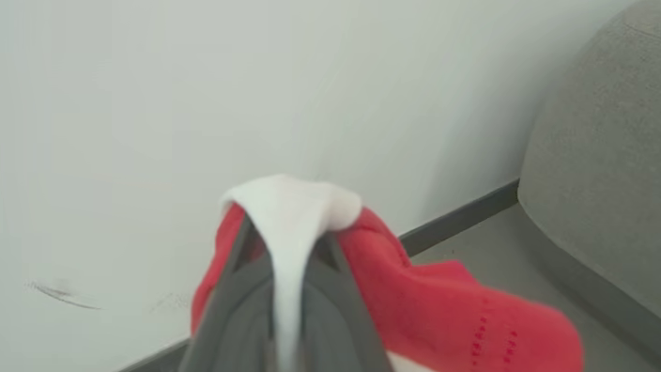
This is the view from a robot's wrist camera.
Along the viewing direction, how far away is point (612, 216)? Give it in centimeters. Digits only.
Answer: 42.6
distance from camera to point (137, 313)? Give it in centimeters. Digits only.
Answer: 43.5
Can you tell how far point (112, 48) is from the camera? Give it in centimeters. Digits only.
Answer: 29.2
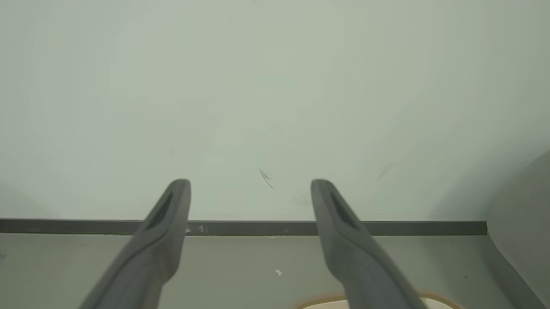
Along the viewing direction, how far away is point (47, 263)? Give it in centimeters. Digits only.
Answer: 64.5
distance from camera to point (360, 94)? Give it in centimeters. Digits only.
Answer: 57.6
Can you tell how far point (268, 202) is from the camera? Give it in centimeters. Digits only.
Answer: 70.9
